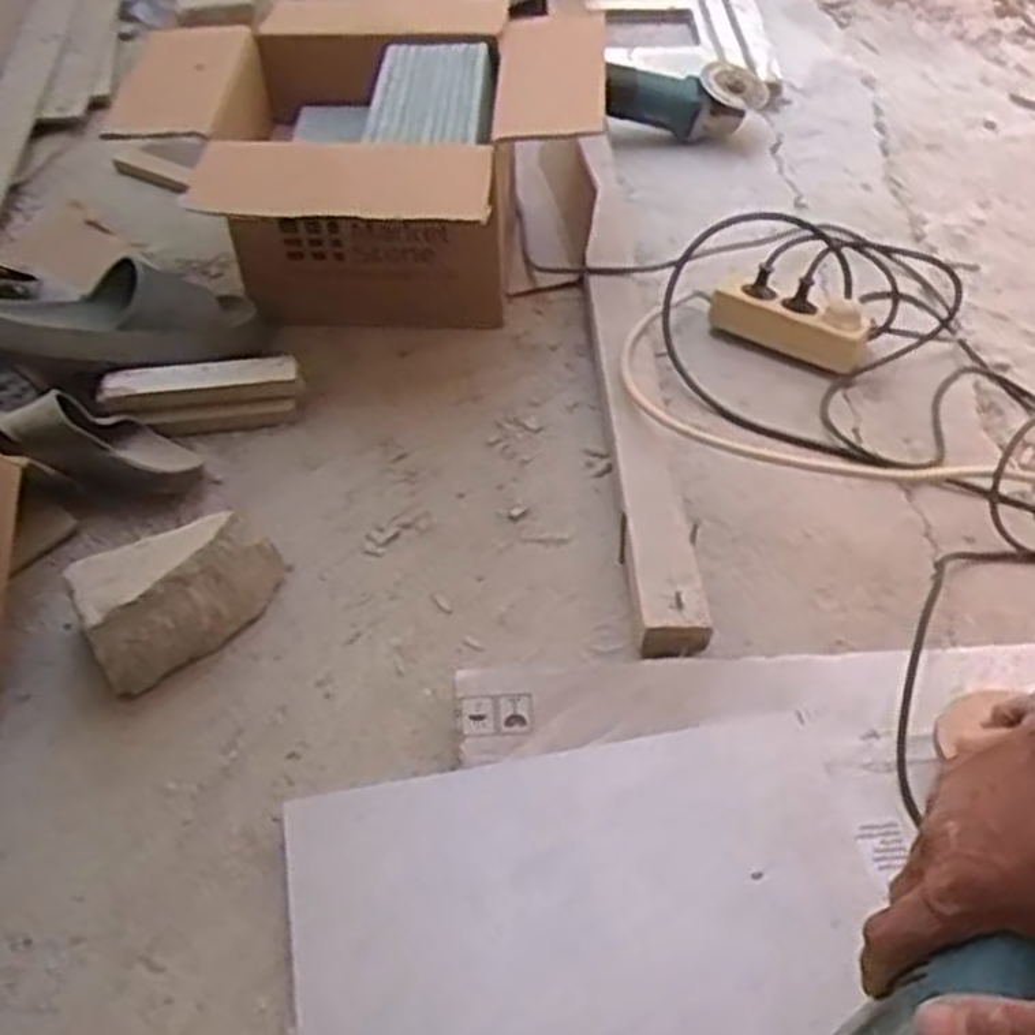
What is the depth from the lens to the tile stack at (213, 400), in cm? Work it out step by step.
Edges: (99, 408), (305, 388)
Physical span across the view ≈ 19.7 cm
Span in pixels = √((305 - 99)² + (408 - 388)²) = 207 px
Focal length ≈ 1090 px
Distance from the camera = focal length × physical span / span in pixels = 1090 × 19.7 / 207 = 103.7 cm
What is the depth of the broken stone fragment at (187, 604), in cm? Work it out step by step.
Edges: (86, 640), (274, 545)
Physical span across the view ≈ 16.7 cm
Span in pixels = √((274 - 86)² + (640 - 545)²) = 211 px
Distance from the camera = focal length × physical span / span in pixels = 1090 × 16.7 / 211 = 86.3 cm
